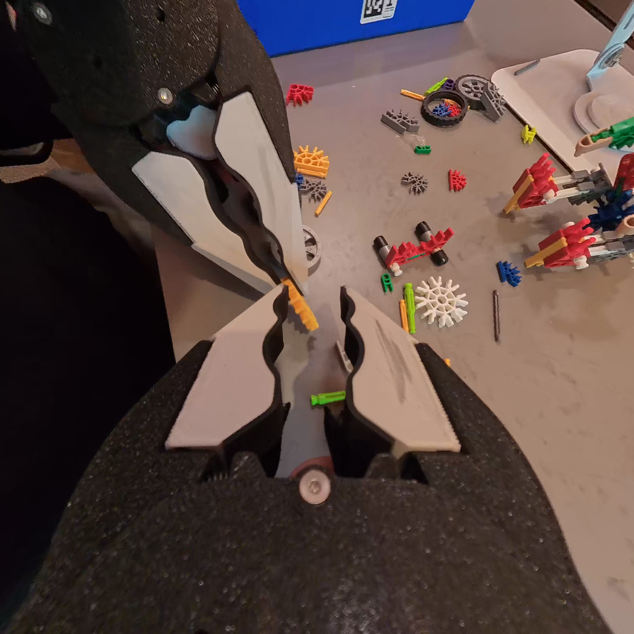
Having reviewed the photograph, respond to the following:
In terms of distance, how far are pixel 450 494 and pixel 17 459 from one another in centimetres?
18.7

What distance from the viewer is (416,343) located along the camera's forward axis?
94mm

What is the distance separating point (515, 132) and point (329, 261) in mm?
243

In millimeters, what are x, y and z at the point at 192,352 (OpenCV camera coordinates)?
(-42, 12, 89)

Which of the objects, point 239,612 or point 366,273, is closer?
point 239,612

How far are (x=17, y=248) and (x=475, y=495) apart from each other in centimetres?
23.9

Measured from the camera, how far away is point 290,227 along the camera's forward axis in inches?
5.61

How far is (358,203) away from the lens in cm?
22.5

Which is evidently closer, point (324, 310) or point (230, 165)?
point (230, 165)

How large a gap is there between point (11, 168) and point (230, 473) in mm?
561

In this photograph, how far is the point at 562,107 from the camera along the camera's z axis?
27.6 cm

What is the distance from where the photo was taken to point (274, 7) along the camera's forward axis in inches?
9.89

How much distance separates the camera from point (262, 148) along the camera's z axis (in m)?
0.13

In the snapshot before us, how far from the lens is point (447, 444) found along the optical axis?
0.06 meters

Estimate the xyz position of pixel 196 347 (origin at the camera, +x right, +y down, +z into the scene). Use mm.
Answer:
(-41, 11, 91)

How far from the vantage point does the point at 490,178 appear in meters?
0.24

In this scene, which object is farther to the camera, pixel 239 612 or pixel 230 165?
pixel 230 165

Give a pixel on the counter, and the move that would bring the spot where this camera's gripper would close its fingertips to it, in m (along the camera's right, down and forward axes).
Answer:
(514, 394), offset (0.130, 0.066, 0.023)
